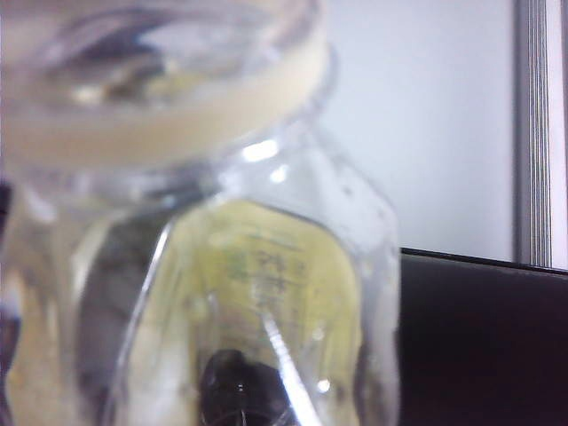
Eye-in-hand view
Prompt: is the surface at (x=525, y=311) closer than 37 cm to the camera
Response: yep

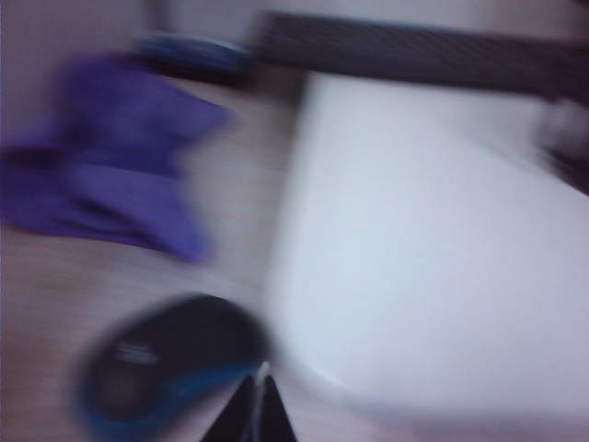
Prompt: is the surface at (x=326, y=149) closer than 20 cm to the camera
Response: nope

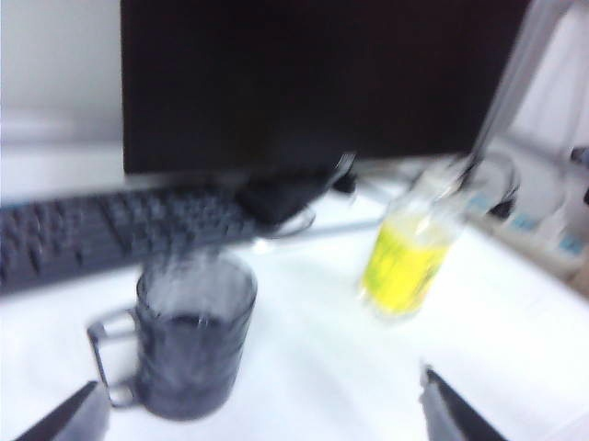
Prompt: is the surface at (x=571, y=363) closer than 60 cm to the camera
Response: yep

